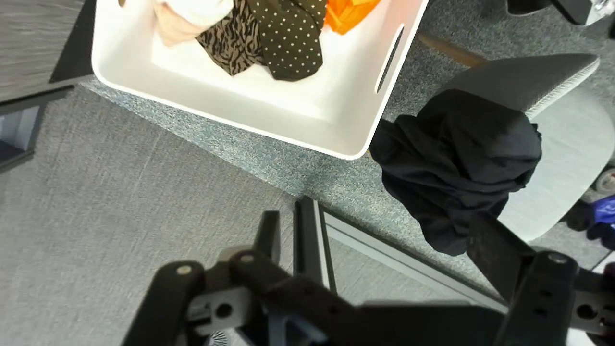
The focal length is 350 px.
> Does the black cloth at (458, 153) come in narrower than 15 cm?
Nope
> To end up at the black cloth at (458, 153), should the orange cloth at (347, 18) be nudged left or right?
right
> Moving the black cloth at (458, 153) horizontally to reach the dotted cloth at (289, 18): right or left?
left
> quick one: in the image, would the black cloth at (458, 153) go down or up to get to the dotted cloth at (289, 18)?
up
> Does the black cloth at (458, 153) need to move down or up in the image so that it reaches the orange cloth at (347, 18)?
up
